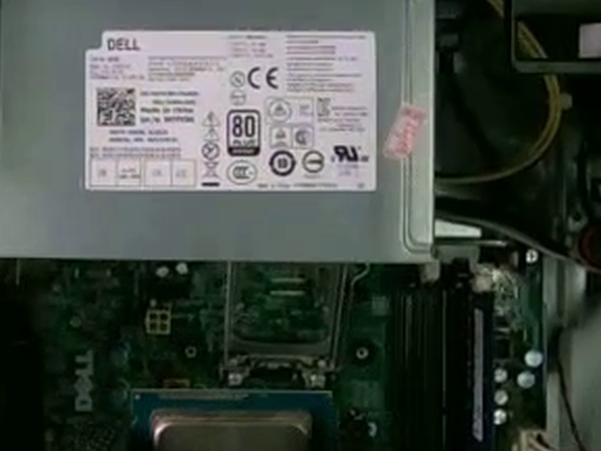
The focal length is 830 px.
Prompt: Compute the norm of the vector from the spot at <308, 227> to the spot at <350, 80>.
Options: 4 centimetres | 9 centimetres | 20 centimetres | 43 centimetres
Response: 4 centimetres

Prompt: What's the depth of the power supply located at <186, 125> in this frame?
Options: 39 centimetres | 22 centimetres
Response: 22 centimetres

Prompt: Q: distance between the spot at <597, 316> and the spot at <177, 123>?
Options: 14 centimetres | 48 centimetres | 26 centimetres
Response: 26 centimetres

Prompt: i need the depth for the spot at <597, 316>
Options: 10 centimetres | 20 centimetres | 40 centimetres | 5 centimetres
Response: 40 centimetres

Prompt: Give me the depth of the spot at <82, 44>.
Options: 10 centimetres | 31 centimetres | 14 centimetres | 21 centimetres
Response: 21 centimetres

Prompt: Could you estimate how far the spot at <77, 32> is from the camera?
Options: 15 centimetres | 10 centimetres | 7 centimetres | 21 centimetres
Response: 21 centimetres

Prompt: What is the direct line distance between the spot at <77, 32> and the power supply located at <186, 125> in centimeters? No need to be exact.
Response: 4 centimetres

